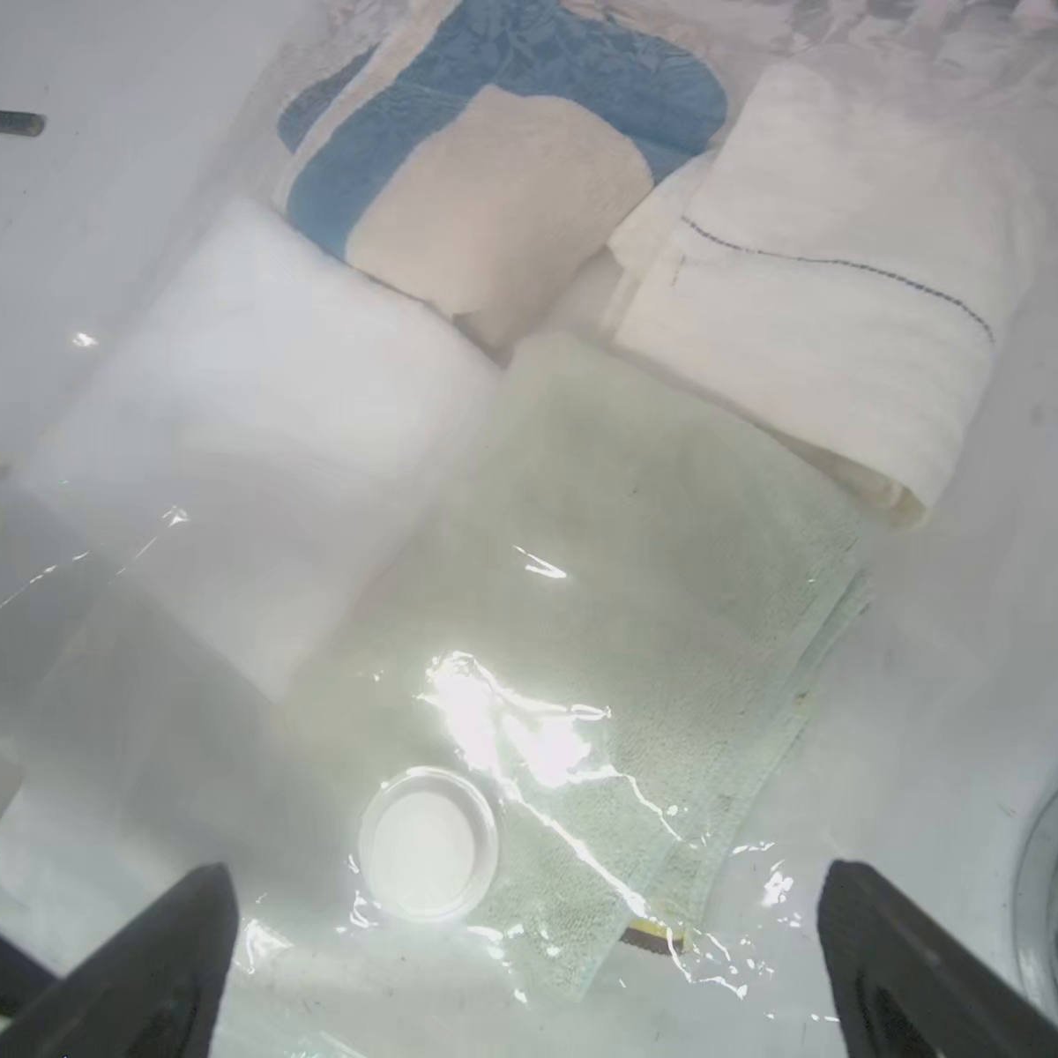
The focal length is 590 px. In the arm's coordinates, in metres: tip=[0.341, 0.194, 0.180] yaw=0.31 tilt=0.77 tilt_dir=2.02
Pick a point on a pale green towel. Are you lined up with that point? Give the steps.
Pale green towel: at (659, 569)
Spot straight below the gripper: (535, 796)
Gap right in the picture ≈ 0.051 m
Gap up in the picture ≈ 0.080 m
Picture right, in the arm's axes = (cos(yaw), sin(yaw)) = (cos(0.31), sin(0.31)) = (0.952, 0.305)
Picture up, in the arm's axes = (-sin(yaw), cos(yaw)) = (-0.305, 0.952)
Move = gap right × picture right + gap up × picture up = 0.051 × (0.952, 0.305) + 0.080 × (-0.305, 0.952) = (0.024, 0.092) m
New position = tip + move = (0.341, 0.194) + (0.024, 0.092) = (0.365, 0.286) m
Length of the move = √(0.024² + 0.092²) = 0.095 m
Lined up (within 0.02 m)? 0.095 ≥ 0.02, so no
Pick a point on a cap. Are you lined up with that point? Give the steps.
Cap: at (427, 855)
Spot straight below the gripper: (535, 796)
Gap right in the picture ≈ -0.041 m
Gap up in the picture ≈ -0.020 m
Picture right, in the arm's axes = (cos(yaw), sin(yaw)) = (cos(0.31), sin(0.31)) = (0.952, 0.305)
Picture up, in the arm's axes = (-sin(yaw), cos(yaw)) = (-0.305, 0.952)
Move = gap right × picture right + gap up × picture up = -0.041 × (0.952, 0.305) + (-0.020) × (-0.305, 0.952) = (-0.033, -0.032) m
New position = tip + move = (0.341, 0.194) + (-0.033, -0.032) = (0.308, 0.162) m
Length of the move = √((-0.033)² + (-0.032)²) = 0.046 m
Lined up (within 0.02 m)? 0.046 ≥ 0.02, so no
